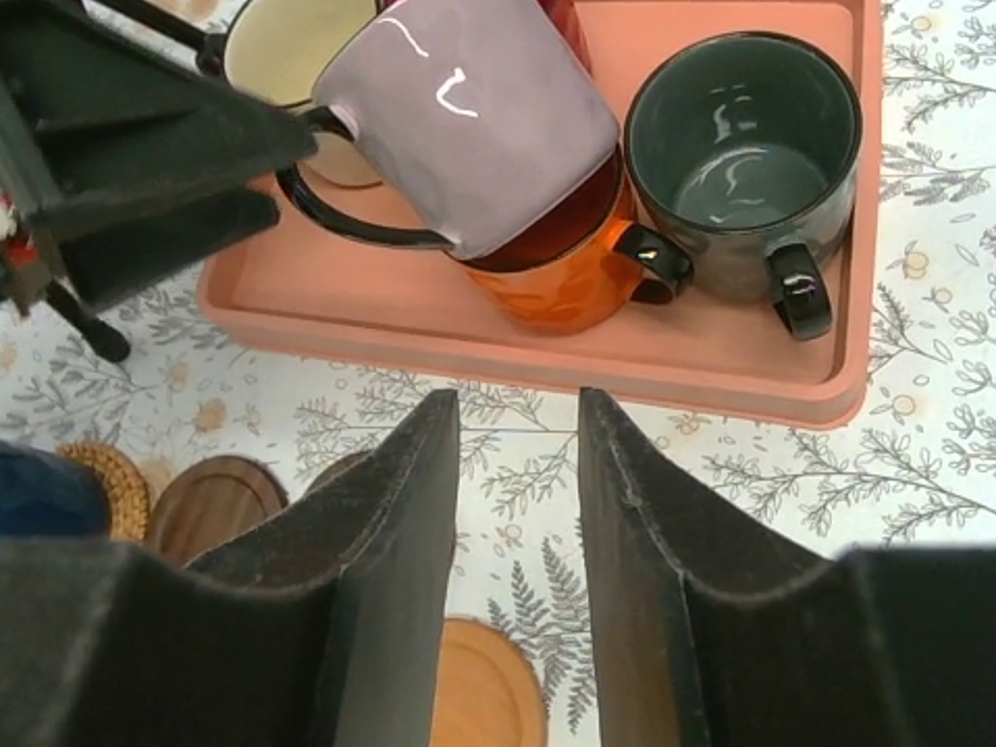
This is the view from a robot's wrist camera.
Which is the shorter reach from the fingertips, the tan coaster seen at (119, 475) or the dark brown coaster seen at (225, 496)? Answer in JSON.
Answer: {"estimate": "dark brown coaster"}
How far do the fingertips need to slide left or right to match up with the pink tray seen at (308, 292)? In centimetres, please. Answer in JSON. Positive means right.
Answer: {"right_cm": -12.0}
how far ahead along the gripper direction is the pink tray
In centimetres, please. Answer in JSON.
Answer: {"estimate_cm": 21.6}
